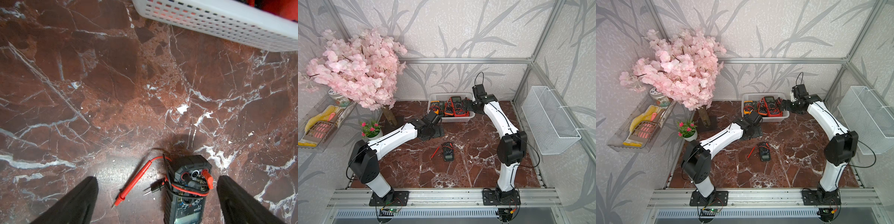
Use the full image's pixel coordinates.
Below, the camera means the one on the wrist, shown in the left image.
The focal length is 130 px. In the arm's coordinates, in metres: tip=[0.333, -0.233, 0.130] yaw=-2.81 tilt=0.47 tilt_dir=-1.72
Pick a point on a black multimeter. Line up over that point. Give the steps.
Black multimeter: at (188, 192)
Where the gripper would land: (140, 139)
Gap right in the image: about 0.059 m
Gap up in the image: about -0.057 m
Image right, in the arm's axes = (cos(yaw), sin(yaw)) = (cos(-2.81), sin(-2.81)) = (-0.946, -0.326)
Image up, in the arm's axes = (-sin(yaw), cos(yaw)) = (0.326, -0.946)
Move = gap right * image right + gap up * image up = 0.059 * (-0.946, -0.326) + (-0.057) * (0.326, -0.946) = (-0.074, 0.035) m
Goal = tip + move = (0.333, -0.233) + (-0.074, 0.035) = (0.259, -0.198) m
Distance to move = sqrt((-0.074)^2 + 0.035^2) = 0.082 m
Lined up before the move (within 0.02 m)? 0.082 >= 0.02, so no
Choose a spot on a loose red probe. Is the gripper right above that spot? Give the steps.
Loose red probe: at (133, 184)
Where the gripper would land: (140, 139)
Gap right in the image: about -0.013 m
Gap up in the image: about -0.064 m
Image right, in the arm's axes = (cos(yaw), sin(yaw)) = (cos(-2.81), sin(-2.81)) = (-0.946, -0.326)
Image up, in the arm's axes = (-sin(yaw), cos(yaw)) = (0.326, -0.946)
Move = gap right * image right + gap up * image up = -0.013 * (-0.946, -0.326) + (-0.064) * (0.326, -0.946) = (-0.009, 0.065) m
Goal = tip + move = (0.333, -0.233) + (-0.009, 0.065) = (0.324, -0.168) m
Distance to move = sqrt((-0.009)^2 + 0.065^2) = 0.066 m
Lined up (within 0.02 m)? 0.066 >= 0.02, so no
